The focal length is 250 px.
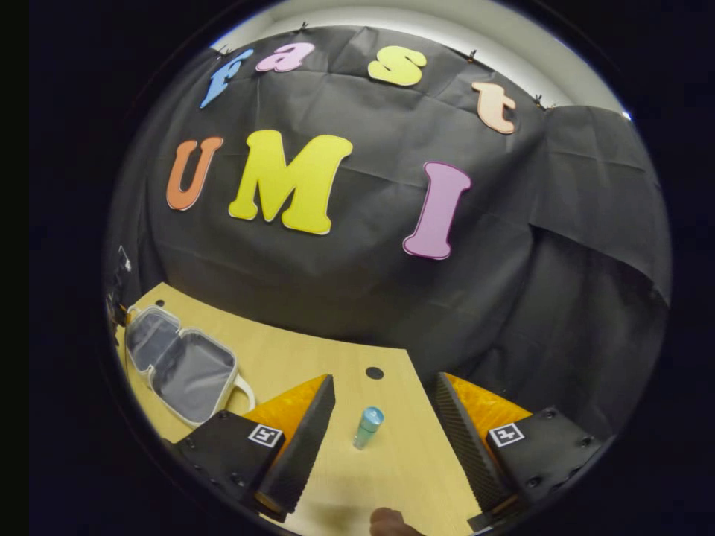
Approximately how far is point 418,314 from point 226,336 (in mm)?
631

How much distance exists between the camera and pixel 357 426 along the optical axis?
1.493 feet

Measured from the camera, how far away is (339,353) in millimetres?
721

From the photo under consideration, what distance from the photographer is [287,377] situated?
571 mm

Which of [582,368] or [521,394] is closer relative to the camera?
[582,368]

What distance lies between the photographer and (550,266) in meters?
0.693

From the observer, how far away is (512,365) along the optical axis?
2.468 feet

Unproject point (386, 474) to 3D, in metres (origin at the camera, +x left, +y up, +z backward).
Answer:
(-0.042, -0.475, -0.319)

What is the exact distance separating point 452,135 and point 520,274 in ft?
2.019

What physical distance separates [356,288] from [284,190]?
1.279ft

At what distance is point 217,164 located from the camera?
62.9cm

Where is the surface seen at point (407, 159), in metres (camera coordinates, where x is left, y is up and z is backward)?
(-0.132, 0.358, -0.632)

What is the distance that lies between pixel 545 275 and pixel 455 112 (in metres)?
0.727

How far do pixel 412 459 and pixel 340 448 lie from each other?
167 millimetres

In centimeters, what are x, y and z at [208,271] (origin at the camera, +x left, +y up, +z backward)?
(50.1, 0.1, -70.6)

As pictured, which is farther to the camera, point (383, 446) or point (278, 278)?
point (278, 278)

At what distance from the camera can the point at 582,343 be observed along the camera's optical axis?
0.511 meters

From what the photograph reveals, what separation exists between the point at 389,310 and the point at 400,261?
0.602 feet

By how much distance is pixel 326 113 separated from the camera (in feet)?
1.924

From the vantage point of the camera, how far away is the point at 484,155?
0.631 meters
